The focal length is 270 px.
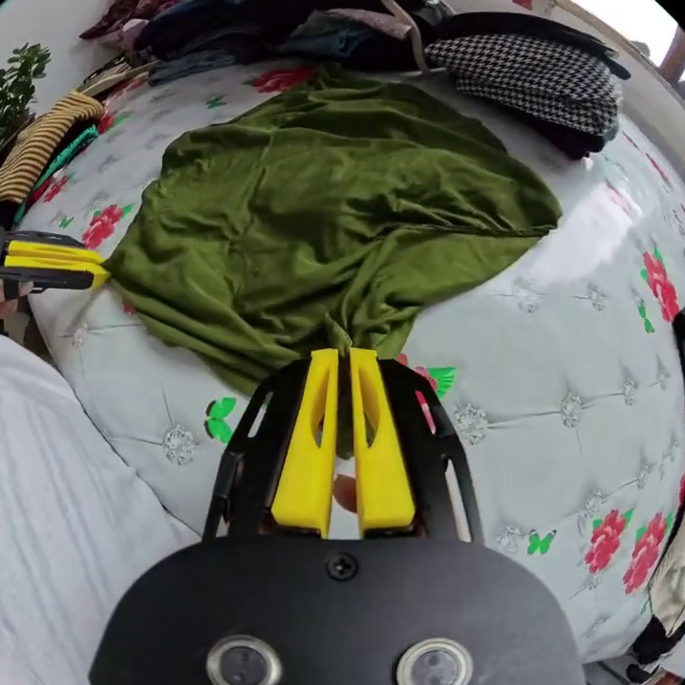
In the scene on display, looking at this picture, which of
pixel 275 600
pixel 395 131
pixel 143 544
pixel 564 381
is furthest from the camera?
pixel 395 131

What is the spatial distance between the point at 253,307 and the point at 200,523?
0.621 ft

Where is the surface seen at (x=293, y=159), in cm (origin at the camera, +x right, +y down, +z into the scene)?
(-5.2, -20.8, 26.4)

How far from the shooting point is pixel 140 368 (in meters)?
0.207

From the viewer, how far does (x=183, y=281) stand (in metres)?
0.215

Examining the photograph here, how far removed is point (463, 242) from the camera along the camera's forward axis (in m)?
0.234

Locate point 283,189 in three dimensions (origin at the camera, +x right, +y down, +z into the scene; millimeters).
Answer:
(-58, -157, 247)

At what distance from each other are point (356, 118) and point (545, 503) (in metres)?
0.462

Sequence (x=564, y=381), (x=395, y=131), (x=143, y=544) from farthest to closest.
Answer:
(x=395, y=131) > (x=564, y=381) > (x=143, y=544)

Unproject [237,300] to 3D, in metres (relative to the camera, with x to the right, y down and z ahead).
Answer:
(-0.090, -0.037, 0.220)

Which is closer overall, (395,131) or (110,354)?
(110,354)

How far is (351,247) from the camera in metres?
0.231

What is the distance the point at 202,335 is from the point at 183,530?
17.0 centimetres

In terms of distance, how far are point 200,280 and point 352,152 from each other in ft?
0.710

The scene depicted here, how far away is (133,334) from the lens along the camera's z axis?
216mm

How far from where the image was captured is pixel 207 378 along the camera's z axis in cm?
20.5

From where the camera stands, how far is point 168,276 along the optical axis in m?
0.218

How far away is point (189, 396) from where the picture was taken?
201 mm

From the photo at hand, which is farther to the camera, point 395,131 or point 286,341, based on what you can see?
point 395,131

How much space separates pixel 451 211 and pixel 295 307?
0.183m

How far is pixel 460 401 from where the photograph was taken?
20.2 cm

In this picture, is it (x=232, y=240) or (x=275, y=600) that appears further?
(x=232, y=240)

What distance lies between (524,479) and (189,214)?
412 mm
